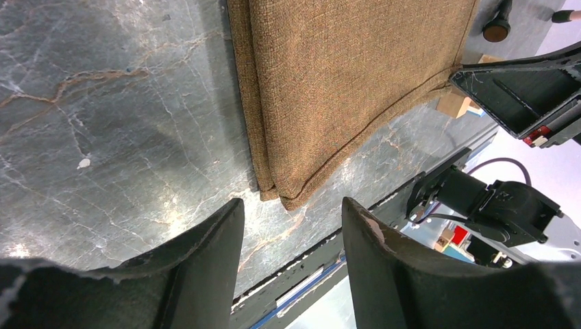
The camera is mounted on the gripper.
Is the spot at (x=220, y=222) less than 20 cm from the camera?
yes
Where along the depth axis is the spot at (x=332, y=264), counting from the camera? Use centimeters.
approx. 35.7 cm
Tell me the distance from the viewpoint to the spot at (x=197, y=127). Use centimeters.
approx. 13.7 cm
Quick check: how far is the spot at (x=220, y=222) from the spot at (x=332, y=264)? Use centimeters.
approx. 28.0 cm
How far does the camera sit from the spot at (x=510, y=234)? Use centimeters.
approx. 41.0 cm
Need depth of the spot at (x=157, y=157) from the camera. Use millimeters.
approx. 131 mm
